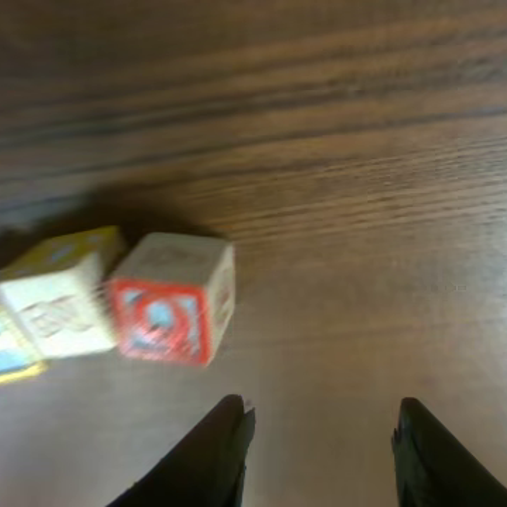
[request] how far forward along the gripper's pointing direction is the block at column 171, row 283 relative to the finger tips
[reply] Approximately 47 mm.
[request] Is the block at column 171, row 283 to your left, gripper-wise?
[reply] yes
